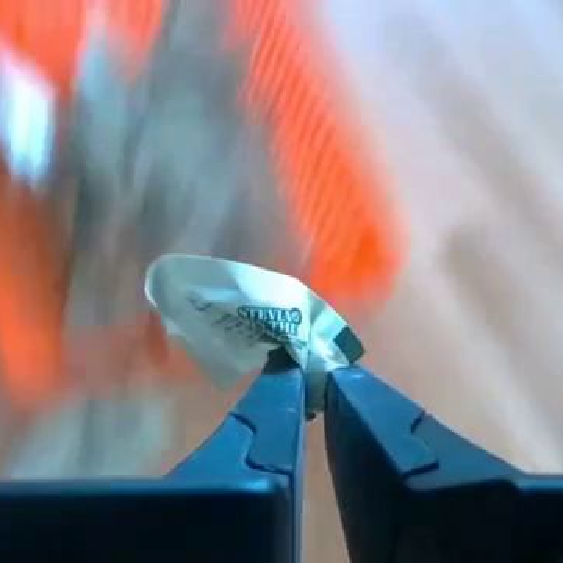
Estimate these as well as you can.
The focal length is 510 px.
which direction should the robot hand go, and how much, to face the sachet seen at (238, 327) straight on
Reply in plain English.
In the wrist camera view, aligning the jaws with the sachet seen at (238, 327) takes a move of 0.017 meters left and 0.011 meters up.

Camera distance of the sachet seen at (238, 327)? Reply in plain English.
The sachet seen at (238, 327) sits 0.103 meters from the camera.

